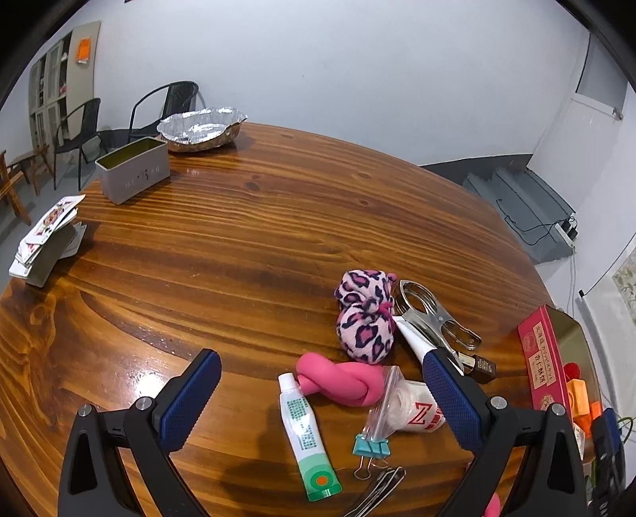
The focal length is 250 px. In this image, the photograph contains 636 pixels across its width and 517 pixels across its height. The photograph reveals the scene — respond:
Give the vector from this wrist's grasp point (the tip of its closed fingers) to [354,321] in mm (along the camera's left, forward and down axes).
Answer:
(-24, 45, -4)

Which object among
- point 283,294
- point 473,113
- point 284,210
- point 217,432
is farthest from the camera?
point 473,113

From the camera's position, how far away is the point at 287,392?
15.4 cm

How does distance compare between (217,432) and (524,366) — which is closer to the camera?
(217,432)

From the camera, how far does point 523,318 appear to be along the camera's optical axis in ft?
0.97

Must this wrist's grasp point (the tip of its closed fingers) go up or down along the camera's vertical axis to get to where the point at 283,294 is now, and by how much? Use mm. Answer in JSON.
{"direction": "up", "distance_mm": 22}

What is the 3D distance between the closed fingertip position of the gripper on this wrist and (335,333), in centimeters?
8.0

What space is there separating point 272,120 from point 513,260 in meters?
1.75

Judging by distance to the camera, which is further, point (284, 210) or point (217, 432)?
point (284, 210)

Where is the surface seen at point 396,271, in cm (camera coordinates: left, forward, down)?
(-8.9, 28.1, -1.1)

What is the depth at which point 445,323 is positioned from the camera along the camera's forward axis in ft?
0.73

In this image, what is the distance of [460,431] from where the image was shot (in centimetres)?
6.5

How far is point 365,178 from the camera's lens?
43.3cm

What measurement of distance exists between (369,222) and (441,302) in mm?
147

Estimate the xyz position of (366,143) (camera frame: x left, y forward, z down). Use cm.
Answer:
(-32.8, 156.2, -99.0)

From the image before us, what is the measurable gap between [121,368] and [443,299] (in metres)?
0.34

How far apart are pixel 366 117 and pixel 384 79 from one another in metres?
0.32

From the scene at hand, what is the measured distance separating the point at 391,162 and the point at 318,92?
50.06 inches

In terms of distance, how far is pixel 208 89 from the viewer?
1304 mm

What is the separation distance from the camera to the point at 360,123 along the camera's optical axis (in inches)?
57.12

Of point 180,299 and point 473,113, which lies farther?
point 473,113

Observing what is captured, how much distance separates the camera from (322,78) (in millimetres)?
1238

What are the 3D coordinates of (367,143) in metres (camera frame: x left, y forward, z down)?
(-0.333, 1.562, -0.990)

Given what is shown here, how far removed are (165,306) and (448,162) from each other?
6.446 ft

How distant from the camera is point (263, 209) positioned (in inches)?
11.67

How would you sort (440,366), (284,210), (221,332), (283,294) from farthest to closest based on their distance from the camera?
(284,210) > (283,294) > (221,332) > (440,366)

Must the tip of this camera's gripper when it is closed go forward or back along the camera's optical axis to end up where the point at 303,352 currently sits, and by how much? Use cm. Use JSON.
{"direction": "forward", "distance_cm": 6.0}
